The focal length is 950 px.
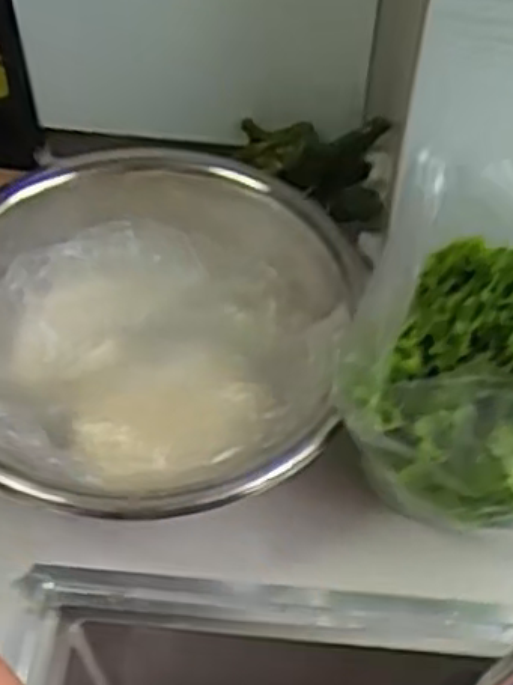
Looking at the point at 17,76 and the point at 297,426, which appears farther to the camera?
the point at 17,76

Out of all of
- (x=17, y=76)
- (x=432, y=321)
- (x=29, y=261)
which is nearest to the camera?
(x=432, y=321)

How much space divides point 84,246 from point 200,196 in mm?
100

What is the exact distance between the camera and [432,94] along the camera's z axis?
2.337ft

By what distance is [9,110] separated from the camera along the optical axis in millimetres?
908

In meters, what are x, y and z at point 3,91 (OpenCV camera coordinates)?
(-0.225, -0.221, 0.898)

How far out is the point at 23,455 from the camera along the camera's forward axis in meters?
0.59

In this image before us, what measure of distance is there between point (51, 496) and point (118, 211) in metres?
0.29

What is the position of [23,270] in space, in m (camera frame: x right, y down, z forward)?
(-0.174, -0.052, 0.731)

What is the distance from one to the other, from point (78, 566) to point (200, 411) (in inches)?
5.44

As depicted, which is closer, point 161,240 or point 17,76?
point 161,240

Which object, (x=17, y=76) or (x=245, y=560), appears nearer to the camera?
(x=245, y=560)

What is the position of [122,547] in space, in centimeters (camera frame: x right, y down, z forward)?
(-9.5, 14.5, 66.5)

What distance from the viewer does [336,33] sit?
69.6cm

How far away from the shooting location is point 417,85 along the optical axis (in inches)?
27.93

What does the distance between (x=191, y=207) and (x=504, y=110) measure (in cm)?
24.9

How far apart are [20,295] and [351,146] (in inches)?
11.62

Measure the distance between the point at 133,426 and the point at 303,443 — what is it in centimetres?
12.9

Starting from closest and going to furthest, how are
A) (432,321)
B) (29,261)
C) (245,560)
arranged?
(432,321)
(245,560)
(29,261)

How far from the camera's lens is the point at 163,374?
0.71m

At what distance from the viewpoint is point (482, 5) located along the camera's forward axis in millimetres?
582

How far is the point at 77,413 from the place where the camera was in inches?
26.37

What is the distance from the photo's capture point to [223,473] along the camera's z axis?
574 mm
